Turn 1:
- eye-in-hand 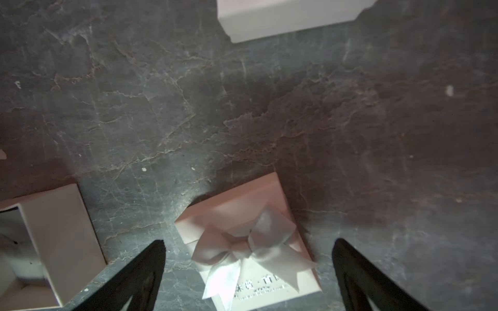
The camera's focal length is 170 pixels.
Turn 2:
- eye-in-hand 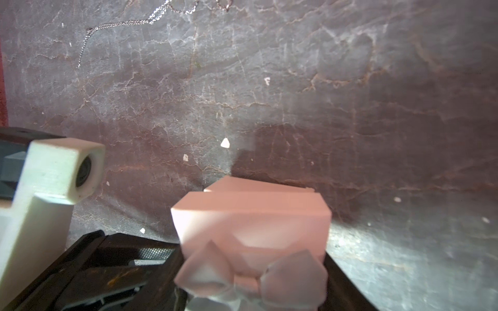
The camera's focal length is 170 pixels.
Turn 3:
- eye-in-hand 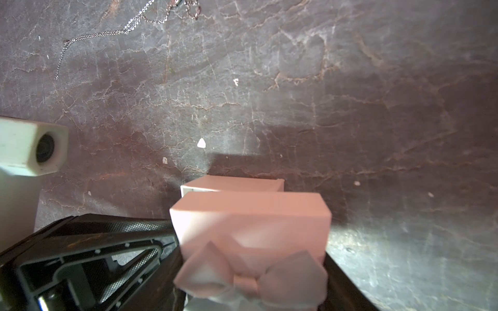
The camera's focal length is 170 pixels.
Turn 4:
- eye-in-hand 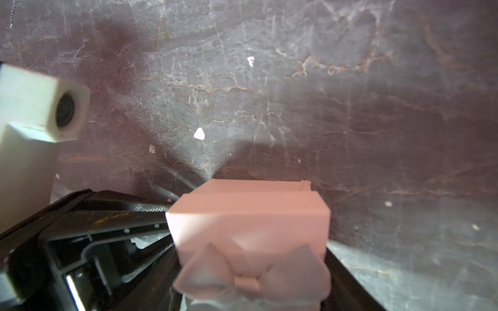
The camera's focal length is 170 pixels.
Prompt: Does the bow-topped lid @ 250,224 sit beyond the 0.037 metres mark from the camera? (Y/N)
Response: Y

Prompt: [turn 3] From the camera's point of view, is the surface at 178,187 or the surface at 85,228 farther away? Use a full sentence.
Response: Out of the surface at 85,228 and the surface at 178,187, the one further from the camera is the surface at 178,187.

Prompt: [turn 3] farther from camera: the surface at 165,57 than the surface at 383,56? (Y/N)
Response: Y

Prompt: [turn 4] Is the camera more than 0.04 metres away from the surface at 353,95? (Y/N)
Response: Y

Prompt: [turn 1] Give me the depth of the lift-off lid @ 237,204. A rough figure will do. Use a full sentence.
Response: Along the camera's viewing axis, the lift-off lid @ 237,204 is 0.11 metres out.

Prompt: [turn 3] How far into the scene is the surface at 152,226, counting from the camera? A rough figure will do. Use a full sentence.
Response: The depth at the surface at 152,226 is 0.15 metres.

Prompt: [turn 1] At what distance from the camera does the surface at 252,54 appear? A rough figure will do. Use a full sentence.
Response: From where the picture was taken, the surface at 252,54 is about 0.11 metres away.

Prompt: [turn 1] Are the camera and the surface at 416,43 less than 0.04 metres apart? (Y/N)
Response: N

